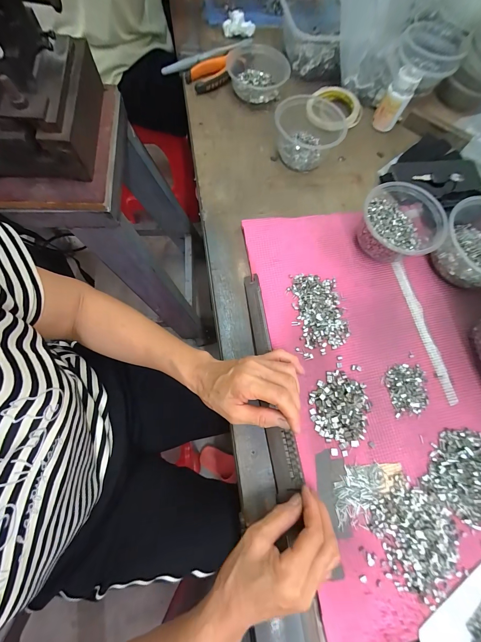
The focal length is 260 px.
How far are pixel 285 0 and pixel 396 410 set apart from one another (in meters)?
0.86

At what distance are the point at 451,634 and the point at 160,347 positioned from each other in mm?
437

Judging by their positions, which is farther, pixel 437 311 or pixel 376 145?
pixel 376 145

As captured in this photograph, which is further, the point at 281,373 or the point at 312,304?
the point at 312,304

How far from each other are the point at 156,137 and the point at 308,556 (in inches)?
46.36

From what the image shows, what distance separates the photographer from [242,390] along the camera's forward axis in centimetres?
26.3

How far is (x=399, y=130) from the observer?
504 millimetres

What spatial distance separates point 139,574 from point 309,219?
1.980 feet

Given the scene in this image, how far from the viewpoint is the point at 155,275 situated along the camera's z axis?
0.66m

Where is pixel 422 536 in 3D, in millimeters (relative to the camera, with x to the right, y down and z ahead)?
(203, 241, 289)

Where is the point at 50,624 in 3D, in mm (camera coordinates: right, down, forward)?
(-556, 885, 755)

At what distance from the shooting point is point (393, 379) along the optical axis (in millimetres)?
344

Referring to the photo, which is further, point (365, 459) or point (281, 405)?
point (365, 459)

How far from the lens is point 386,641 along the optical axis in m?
0.26

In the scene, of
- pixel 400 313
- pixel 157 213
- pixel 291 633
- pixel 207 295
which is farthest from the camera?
pixel 207 295

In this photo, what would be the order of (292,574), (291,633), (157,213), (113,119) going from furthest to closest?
(157,213) → (113,119) → (291,633) → (292,574)

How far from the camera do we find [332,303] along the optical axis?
37.3 cm

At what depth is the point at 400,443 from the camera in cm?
32.5

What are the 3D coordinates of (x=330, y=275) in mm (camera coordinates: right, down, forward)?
(135, -68, 385)

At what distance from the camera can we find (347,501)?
300 mm

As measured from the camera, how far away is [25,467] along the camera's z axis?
0.725 feet

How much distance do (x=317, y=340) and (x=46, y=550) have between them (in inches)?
13.96

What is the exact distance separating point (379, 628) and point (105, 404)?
1.333ft
